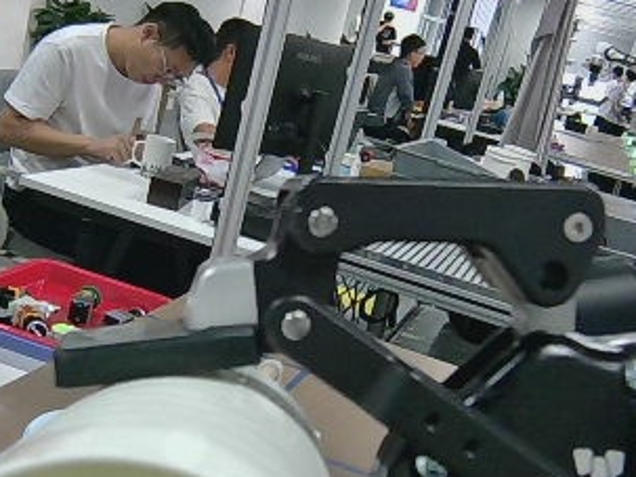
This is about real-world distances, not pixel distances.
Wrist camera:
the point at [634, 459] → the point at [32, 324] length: 121 cm.
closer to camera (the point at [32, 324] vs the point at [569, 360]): The point at [569, 360].
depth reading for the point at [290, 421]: 20 cm.
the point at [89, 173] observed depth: 233 cm.
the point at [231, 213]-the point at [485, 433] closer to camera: The point at [485, 433].
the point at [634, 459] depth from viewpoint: 19 cm.
